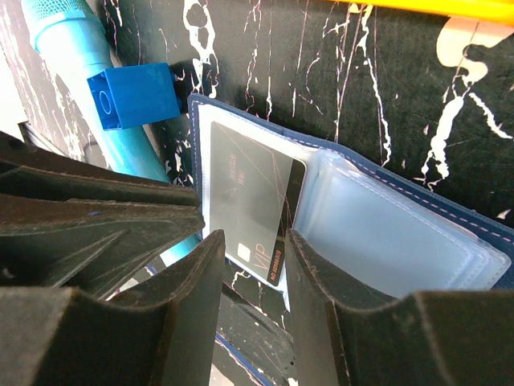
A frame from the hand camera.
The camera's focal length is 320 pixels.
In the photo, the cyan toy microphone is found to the left of the gripper.
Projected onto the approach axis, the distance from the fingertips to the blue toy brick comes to 7 centimeters.
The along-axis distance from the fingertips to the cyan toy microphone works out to 13 centimeters.
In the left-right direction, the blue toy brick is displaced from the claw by 7 centimeters left.
